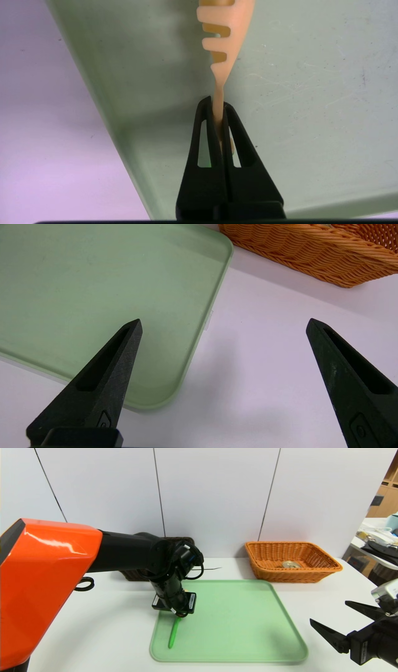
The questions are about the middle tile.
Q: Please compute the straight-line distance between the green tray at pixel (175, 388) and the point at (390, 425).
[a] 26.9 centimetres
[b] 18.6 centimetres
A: [b]
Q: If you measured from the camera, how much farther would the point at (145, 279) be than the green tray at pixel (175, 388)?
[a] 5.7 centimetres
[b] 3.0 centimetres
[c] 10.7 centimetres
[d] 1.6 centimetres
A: [a]
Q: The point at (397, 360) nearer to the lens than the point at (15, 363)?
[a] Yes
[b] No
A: [b]
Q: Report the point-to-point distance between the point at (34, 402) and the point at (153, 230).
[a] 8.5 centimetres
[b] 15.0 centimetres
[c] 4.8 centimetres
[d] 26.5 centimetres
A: [d]
